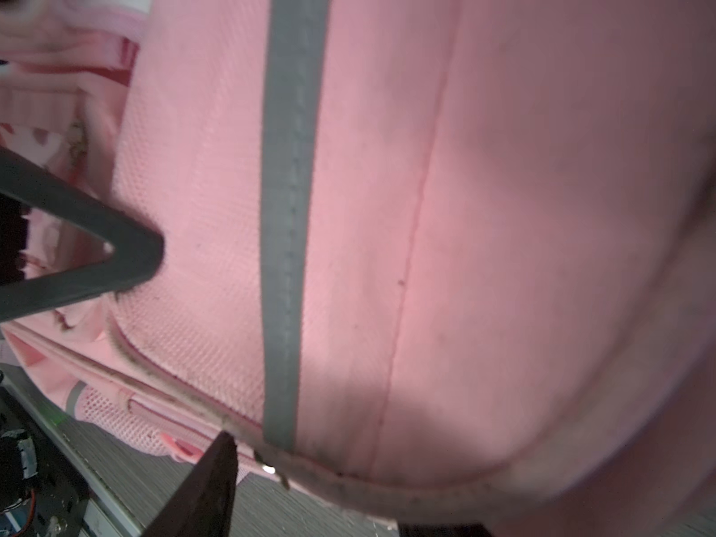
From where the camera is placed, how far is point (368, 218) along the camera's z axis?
62 mm

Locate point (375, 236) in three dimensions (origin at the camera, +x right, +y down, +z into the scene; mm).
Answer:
(3, -6, 63)

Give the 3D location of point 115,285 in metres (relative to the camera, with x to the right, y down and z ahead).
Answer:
(-0.075, 0.005, 0.084)

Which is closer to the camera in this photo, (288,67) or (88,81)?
(288,67)

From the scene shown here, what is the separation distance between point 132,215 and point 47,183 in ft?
0.072

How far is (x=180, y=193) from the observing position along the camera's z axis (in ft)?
0.255

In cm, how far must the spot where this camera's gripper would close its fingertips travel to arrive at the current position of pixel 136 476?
25.8

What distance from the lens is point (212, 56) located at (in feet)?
0.226

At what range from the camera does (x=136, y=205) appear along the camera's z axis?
83 millimetres

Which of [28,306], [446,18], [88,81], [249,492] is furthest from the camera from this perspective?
[249,492]

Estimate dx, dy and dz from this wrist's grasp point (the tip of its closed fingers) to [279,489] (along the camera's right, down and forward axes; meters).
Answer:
(-0.039, 0.089, 0.104)

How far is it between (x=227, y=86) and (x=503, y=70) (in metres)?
0.058

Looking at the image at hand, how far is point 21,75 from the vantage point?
10.5 cm

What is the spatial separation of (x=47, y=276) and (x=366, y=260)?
9.7 centimetres

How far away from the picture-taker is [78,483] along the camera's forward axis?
0.248m

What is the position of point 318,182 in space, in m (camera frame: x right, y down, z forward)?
(-0.009, -0.017, 0.062)

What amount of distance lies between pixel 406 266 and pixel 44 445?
0.422 m

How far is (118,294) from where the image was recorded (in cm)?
9.0

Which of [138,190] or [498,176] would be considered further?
[138,190]

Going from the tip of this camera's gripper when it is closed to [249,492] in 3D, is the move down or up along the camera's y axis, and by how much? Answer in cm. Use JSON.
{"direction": "down", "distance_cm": 9.8}

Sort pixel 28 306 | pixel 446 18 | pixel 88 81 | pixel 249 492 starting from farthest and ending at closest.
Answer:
pixel 249 492, pixel 88 81, pixel 28 306, pixel 446 18

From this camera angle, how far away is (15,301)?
0.251ft

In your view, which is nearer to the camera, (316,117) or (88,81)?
(316,117)

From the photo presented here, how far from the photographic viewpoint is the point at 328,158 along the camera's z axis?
6.2cm

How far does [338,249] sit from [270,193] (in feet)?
0.064

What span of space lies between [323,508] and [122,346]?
162 mm

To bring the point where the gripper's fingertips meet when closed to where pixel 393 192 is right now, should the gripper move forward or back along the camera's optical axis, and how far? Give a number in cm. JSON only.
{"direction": "back", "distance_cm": 3.2}
